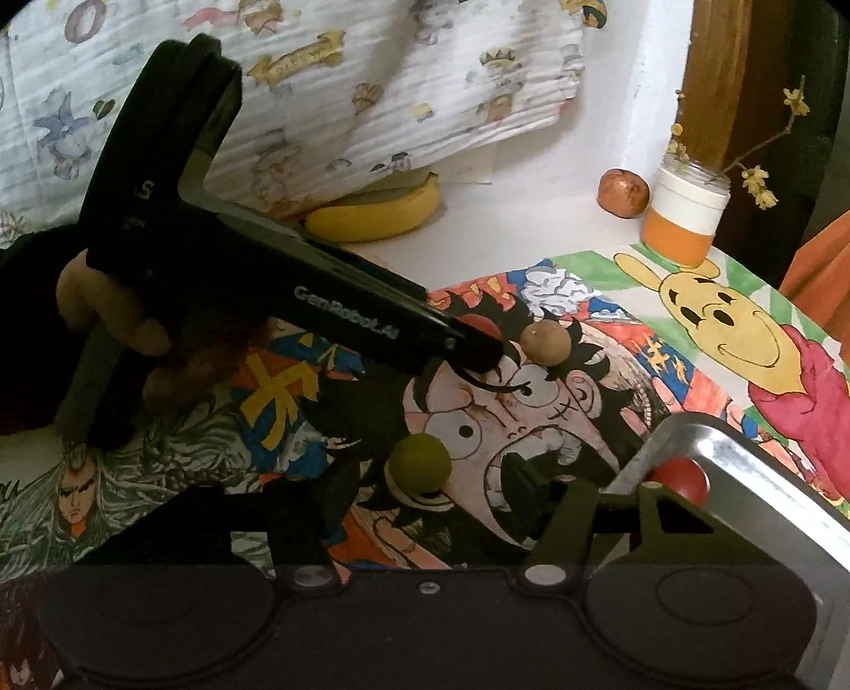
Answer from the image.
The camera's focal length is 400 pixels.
Does the width of the green fruit located at (420,463) exceed 50 mm? no
Looking at this photo, what's the depth of the green fruit located at (420,463)? Reply in plain English. The green fruit located at (420,463) lies at roughly 162 mm from the camera.
ok so the jar located at (691,195) and the tray located at (754,494), which one is further away from the camera in this shot
Reply in plain English. Of the jar located at (691,195) and the tray located at (754,494), the one sitting further away is the jar.
